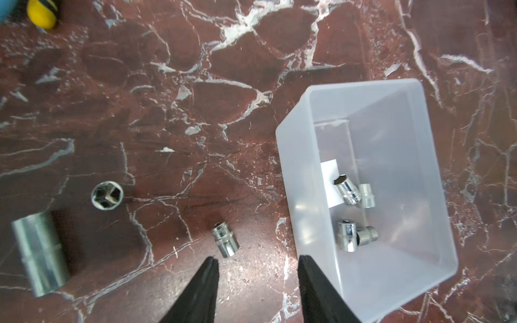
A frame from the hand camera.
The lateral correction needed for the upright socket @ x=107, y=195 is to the left.
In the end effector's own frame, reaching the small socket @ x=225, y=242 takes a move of 28 millimeters to the left, 45 millimeters down and 50 millimeters forward.
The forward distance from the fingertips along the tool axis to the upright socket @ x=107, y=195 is 36 millimeters.
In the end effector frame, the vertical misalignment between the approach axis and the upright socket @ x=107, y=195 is 14 millimeters up.
